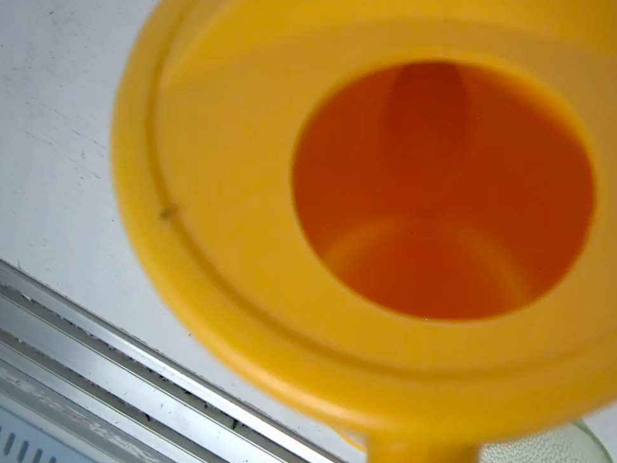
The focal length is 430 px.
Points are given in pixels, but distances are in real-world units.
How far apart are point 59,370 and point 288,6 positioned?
1.142ft

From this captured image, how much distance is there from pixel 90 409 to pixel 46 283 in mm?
86

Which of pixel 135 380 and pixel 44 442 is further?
pixel 44 442

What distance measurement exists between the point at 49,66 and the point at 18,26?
0.03 meters

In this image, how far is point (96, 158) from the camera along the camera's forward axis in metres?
0.32

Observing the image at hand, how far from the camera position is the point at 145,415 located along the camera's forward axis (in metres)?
0.33

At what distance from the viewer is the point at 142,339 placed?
1.051 feet

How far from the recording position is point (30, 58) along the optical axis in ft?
1.08

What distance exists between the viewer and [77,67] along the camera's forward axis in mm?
320

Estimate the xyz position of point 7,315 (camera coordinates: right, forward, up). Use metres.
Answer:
(-0.202, 0.349, -0.058)

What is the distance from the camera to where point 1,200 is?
0.34 m

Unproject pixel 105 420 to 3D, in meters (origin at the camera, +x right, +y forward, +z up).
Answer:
(-0.140, 0.333, -0.127)

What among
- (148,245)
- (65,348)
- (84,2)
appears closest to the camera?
(148,245)

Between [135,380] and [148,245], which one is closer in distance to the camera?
[148,245]

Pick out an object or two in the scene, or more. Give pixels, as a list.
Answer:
- watering can (214,231)

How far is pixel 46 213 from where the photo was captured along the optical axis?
334mm

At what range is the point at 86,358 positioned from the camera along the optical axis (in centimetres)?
33.4

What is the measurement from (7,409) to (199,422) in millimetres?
142
